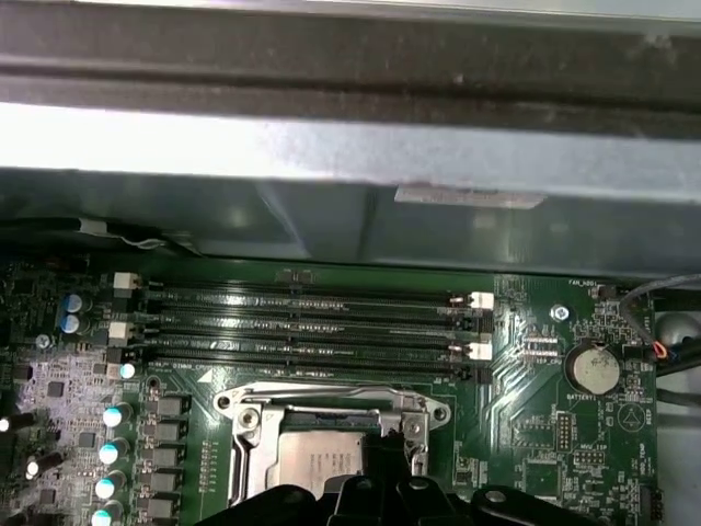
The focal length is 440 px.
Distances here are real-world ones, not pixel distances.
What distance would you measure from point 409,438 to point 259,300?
87 millimetres

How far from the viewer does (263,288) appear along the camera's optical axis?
0.629 feet

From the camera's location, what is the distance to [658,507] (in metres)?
0.181

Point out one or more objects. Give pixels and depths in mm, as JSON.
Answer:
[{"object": "grey metal cpu cover", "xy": [320, 458], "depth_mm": 178}, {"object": "coin battery", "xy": [597, 368], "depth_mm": 185}]

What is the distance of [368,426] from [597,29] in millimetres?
165

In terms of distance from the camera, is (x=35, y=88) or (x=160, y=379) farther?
(x=160, y=379)

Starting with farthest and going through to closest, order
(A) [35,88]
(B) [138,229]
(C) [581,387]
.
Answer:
(C) [581,387] → (B) [138,229] → (A) [35,88]

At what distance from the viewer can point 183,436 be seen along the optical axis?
0.187m

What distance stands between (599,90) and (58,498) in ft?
0.776

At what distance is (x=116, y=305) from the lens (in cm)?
17.6

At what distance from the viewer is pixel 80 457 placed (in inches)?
7.33

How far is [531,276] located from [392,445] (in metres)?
0.101

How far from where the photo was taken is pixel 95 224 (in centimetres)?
15.3

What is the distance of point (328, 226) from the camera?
123 millimetres

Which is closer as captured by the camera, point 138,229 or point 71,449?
point 138,229

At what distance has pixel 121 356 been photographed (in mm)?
172

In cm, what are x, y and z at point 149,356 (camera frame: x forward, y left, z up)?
(18.6, 8.6, -3.8)

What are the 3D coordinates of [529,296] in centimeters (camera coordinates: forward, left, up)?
(19.4, -8.1, -1.2)
